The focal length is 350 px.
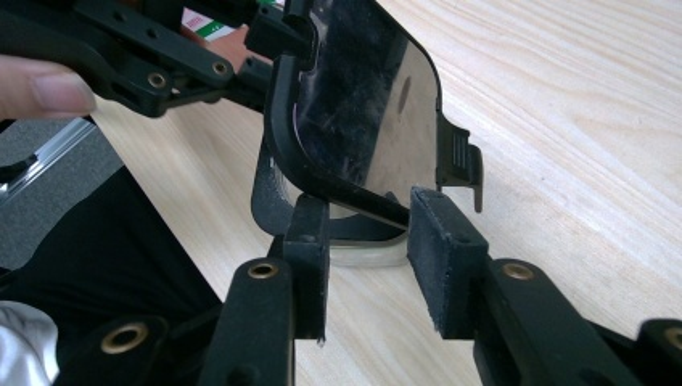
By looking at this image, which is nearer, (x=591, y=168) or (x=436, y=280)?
(x=436, y=280)

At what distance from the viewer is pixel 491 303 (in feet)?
0.220

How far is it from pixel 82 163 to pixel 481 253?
1.427 meters

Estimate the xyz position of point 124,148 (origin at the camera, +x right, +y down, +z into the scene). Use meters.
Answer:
(-0.183, -0.037, 0.295)

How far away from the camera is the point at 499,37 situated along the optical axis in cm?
24.9

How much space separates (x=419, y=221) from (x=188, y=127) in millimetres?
251

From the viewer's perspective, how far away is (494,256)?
0.203m

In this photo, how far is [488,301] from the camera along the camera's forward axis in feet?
0.225

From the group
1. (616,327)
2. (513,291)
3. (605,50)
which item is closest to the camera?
(513,291)

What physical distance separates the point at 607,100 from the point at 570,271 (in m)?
0.112

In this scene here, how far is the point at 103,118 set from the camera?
1.025ft

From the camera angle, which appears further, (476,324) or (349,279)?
(349,279)

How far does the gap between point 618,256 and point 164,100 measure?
0.768ft

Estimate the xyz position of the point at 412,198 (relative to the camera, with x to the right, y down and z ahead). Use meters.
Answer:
(0.020, 0.002, 0.097)

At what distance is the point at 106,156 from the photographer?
115.3 centimetres

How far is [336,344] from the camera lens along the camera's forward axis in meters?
0.206

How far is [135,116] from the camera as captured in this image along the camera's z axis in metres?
0.304

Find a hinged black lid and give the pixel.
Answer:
[362,113]
